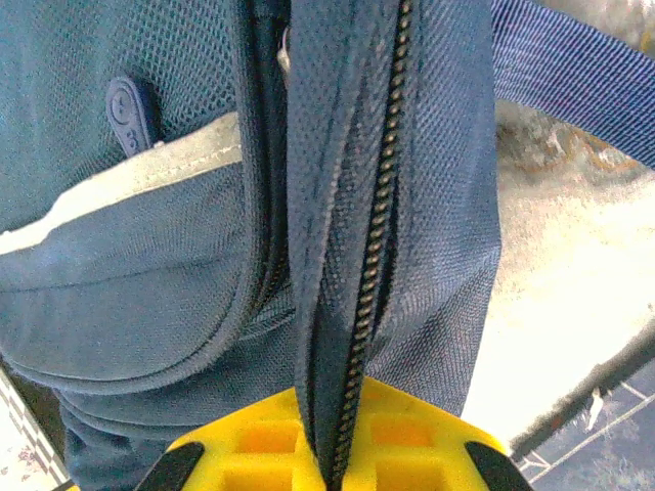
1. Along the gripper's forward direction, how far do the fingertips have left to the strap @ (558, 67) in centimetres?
Approximately 4.5cm.
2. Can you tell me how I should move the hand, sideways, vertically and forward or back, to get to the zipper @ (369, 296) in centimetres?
Right by 0.5cm, then up by 3.9cm, then back by 1.7cm.
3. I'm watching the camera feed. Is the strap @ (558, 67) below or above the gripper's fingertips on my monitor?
Above.
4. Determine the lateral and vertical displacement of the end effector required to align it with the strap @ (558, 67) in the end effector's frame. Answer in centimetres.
Right by 6.0cm, then up by 7.0cm.
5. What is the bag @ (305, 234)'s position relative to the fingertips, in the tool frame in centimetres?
Left by 0.5cm, then up by 4.7cm, then back by 1.2cm.
